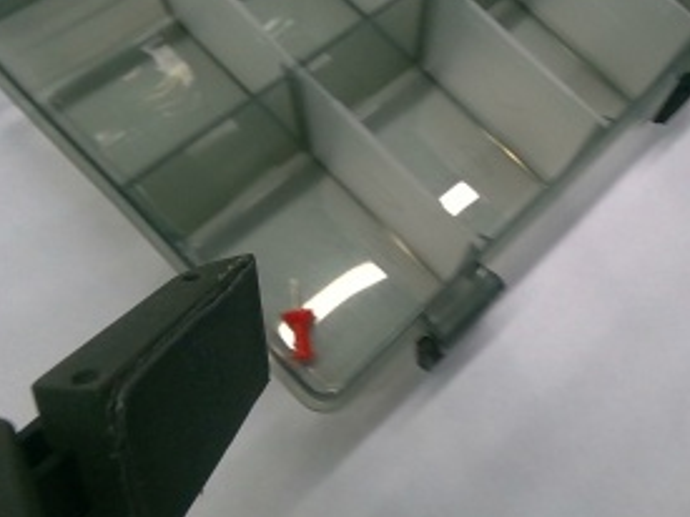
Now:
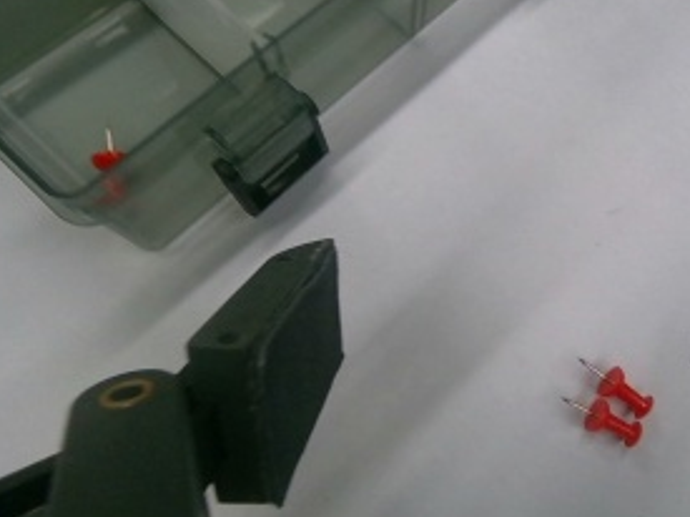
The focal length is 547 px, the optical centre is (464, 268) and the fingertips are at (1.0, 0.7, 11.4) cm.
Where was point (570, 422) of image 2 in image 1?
out of view
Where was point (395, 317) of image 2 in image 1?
[545, 463]
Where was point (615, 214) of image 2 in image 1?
out of view
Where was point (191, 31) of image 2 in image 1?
[372, 195]
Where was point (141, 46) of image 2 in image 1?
[309, 195]
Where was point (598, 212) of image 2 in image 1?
out of view
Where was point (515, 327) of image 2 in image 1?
[650, 470]
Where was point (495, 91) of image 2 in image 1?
[624, 242]
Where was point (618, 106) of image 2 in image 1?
out of view
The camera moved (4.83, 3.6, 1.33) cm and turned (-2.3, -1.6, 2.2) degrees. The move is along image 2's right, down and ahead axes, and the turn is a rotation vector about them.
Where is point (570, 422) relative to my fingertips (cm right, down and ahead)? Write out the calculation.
Match in image 1: out of view, so can't triangulate
Depth ≈ 14.5 cm
Right of the camera = (x − centre x) × depth ÷ focal length = (570 − 464) × 14.5 ÷ 547 = 2.8 cm
Down from the camera = (y − centre y) × depth ÷ focal length = (422 − 268) × 14.5 ÷ 547 = 4.1 cm
From the fingertips = (right, down, depth) − fingertips = (2.8, 4.1, 14.5) − (1.0, 0.7, 11.4) = (1.8, 3.4, 3.1) cm
If I closed now, would that point be between the fingertips? no
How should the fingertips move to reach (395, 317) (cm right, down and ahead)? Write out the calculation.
Match in image 1: (545, 463)
Lens distortion: small
Without the rotation = (545, 463) rotated by (2.3, 1.6, -2.2) degrees = (566, 436)
Shift in x = 566 − 395 = 171 px
Pixels from centre = 566 − 464 = 102 px
Depth = (focal length × move right − pixels from centre × move ahead) ÷ shift = (547 × 4.83 − 102 × 1.33) ÷ 171 = (2642.01 − 135.66) ÷ 171 = 2506.35 ÷ 171 = 14.7 cm
Right of the camera = (x − centre x) × depth ÷ focal length = (395 − 464) × 14.7 ÷ 547 = -1.9 cm
Down from the camera = (y − centre y) × depth ÷ focal length = (317 − 268) × 14.7 ÷ 547 = 1.3 cm
From the fingertips = (right, down, depth) − fingertips = (-1.9, 1.3, 14.7) − (1.0, 0.7, 11.4) = (-2.9, 0.6, 3.3) cm
If I closed now, would that point be between the fingertips? no
